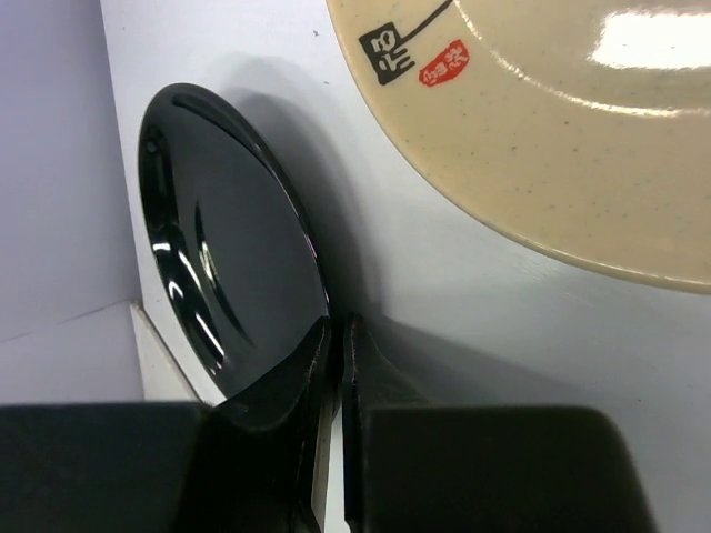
Q: So how far away from us is the point at (52, 215) in this picture?
A: 382 mm
Q: Along the viewing direction, how far away is the point at (96, 424)?
A: 33 mm
Q: Is it the point at (660, 391) or the point at (499, 319) that's closer to the camera?
A: the point at (660, 391)
Q: Tell me how far into the scene the point at (592, 18) sits, measured from the camera.
A: 72 mm
